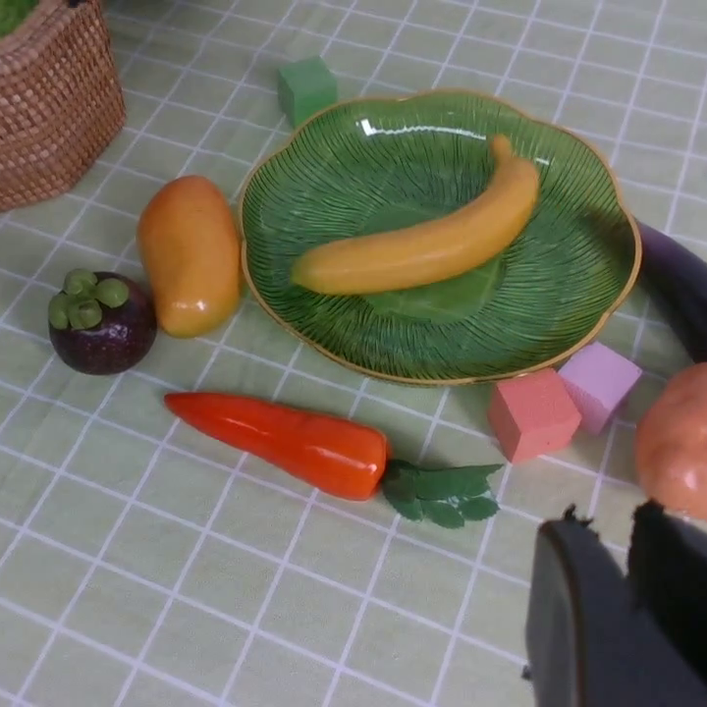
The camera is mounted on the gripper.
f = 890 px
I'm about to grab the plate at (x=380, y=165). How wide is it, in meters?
0.248 m or so.

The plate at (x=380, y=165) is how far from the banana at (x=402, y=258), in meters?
My estimate is 0.129 m.

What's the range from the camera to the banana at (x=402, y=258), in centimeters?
The camera is 53.7 cm from the banana at (x=402, y=258).

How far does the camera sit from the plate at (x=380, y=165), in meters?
Looks like 0.639 m.

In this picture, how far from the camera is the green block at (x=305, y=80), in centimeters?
The depth is 66.6 cm.

